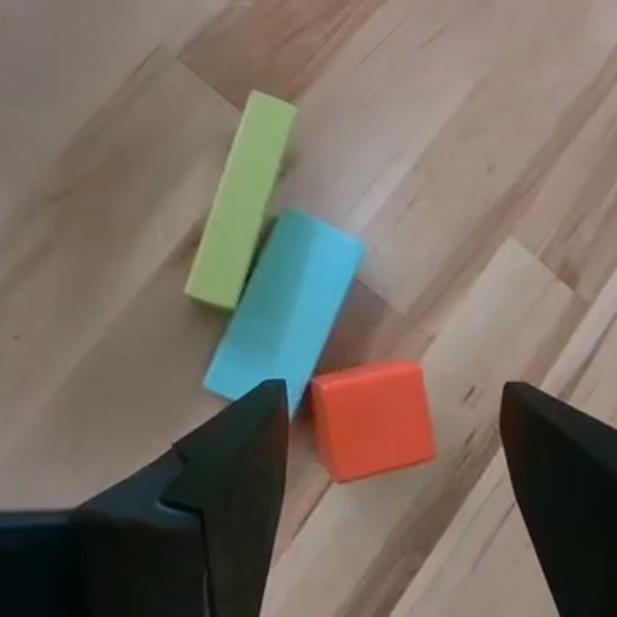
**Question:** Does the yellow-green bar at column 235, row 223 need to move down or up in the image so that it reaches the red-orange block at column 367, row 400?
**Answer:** down

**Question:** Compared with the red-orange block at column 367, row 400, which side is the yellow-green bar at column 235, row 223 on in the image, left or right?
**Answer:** left

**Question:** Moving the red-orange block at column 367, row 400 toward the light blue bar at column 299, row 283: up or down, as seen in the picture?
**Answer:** up

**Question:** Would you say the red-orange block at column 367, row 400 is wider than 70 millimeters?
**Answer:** no

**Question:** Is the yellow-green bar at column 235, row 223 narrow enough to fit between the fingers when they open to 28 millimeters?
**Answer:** yes

